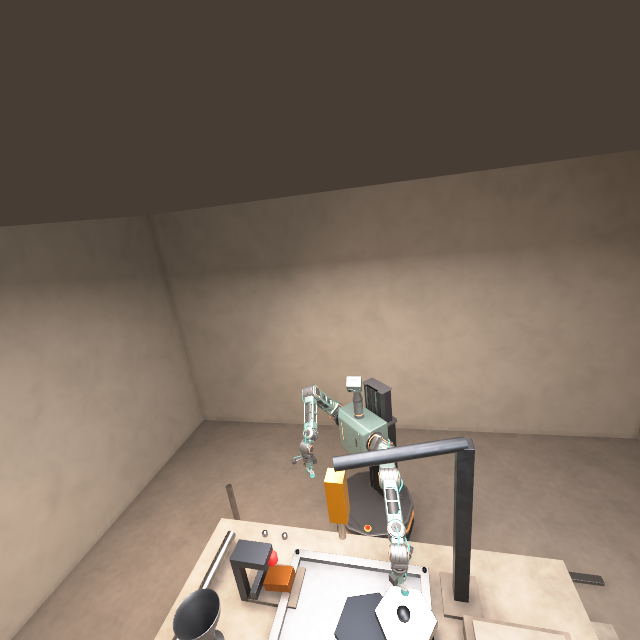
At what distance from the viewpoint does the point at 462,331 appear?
118.24 inches

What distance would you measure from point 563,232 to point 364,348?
1.866 meters

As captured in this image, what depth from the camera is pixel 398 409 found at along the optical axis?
3422 millimetres

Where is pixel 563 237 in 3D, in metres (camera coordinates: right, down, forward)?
(1.887, -0.639, 2.582)

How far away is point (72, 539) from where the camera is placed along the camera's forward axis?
244.8 cm

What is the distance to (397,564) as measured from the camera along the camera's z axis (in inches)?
50.61

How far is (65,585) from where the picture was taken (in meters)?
2.334

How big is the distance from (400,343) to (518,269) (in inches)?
45.59

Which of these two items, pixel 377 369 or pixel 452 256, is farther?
pixel 377 369

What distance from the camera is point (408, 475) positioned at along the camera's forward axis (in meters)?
2.896

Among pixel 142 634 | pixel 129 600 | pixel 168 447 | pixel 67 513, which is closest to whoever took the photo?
pixel 142 634

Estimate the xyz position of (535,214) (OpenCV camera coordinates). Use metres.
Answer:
(1.662, -0.814, 2.571)

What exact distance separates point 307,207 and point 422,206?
97.2 centimetres

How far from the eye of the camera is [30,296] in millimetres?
2231

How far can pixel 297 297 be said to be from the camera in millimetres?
3244

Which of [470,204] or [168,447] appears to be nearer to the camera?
[470,204]

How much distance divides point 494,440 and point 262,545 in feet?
8.256

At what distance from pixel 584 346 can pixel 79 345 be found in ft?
13.417

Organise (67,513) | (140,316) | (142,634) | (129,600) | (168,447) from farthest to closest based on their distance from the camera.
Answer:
(168,447) → (140,316) → (67,513) → (129,600) → (142,634)

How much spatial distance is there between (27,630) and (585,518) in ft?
12.334

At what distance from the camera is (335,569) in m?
1.678

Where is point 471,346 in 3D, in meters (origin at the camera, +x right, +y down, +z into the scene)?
(1.378, 0.241, 3.032)

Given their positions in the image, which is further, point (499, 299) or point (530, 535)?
point (499, 299)
